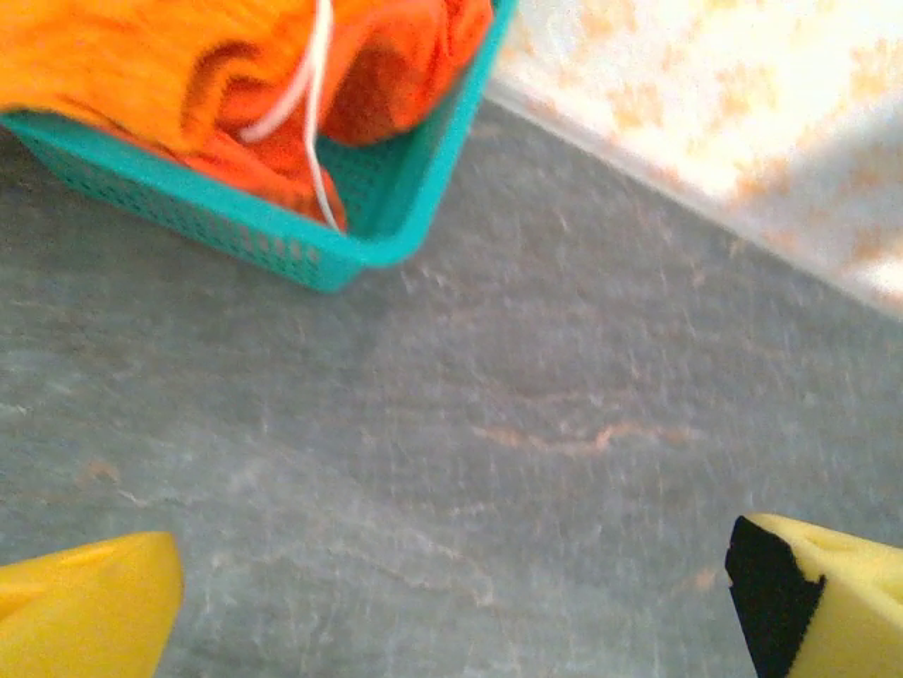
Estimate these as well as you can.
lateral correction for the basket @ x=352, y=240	Left by 5 cm.
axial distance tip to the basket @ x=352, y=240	20 cm.
